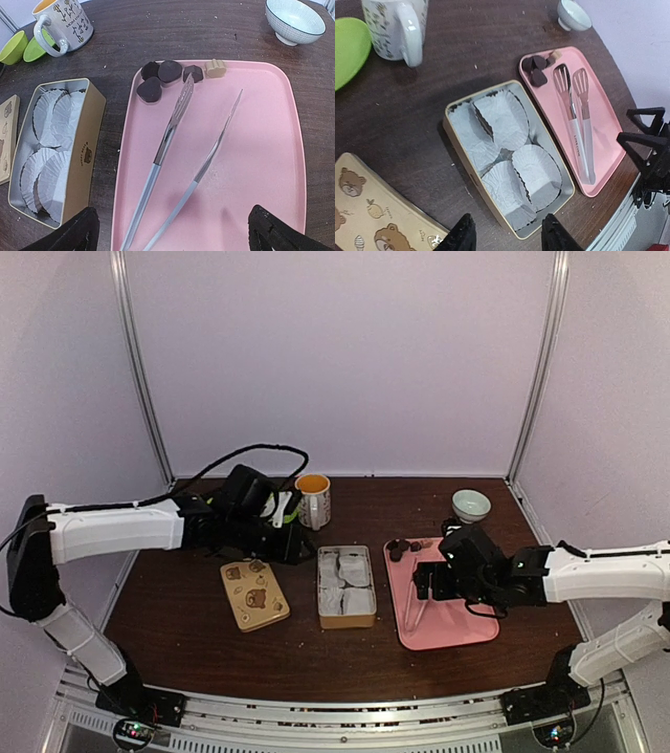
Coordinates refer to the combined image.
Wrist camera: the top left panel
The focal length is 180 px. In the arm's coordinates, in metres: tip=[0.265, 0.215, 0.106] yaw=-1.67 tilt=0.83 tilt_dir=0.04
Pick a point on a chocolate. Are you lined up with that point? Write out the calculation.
Chocolate: pixel (170, 71)
Spot straight below the gripper: (186, 207)
Gap right in the picture ≈ -0.012 m
Gap up in the picture ≈ 0.167 m
Picture right, in the arm's axes = (cos(yaw), sin(yaw)) = (cos(-1.67), sin(-1.67)) = (-0.099, -0.995)
Picture up, in the arm's axes = (-sin(yaw), cos(yaw)) = (0.995, -0.099)
Move = gap right * picture right + gap up * picture up = -0.012 * (-0.099, -0.995) + 0.167 * (0.995, -0.099) = (0.167, -0.005) m
Goal = tip + move = (0.265, 0.215) + (0.167, -0.005) = (0.432, 0.210) m
Length of the move = sqrt(0.167^2 + (-0.005)^2) = 0.167 m
Lined up (within 0.02 m)? 0.167 >= 0.02, so no
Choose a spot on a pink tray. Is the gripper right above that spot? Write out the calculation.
Pink tray: pixel (262, 136)
Spot straight below the gripper: (186, 207)
Gap right in the picture ≈ 0.096 m
Gap up in the picture ≈ 0.076 m
Picture right, in the arm's axes = (cos(yaw), sin(yaw)) = (cos(-1.67), sin(-1.67)) = (-0.099, -0.995)
Picture up, in the arm's axes = (-sin(yaw), cos(yaw)) = (0.995, -0.099)
Move = gap right * picture right + gap up * picture up = 0.096 * (-0.099, -0.995) + 0.076 * (0.995, -0.099) = (0.066, -0.103) m
Goal = tip + move = (0.265, 0.215) + (0.066, -0.103) = (0.331, 0.112) m
Length of the move = sqrt(0.066^2 + (-0.103)^2) = 0.122 m
Lined up (within 0.02 m)? 0.122 >= 0.02, so no
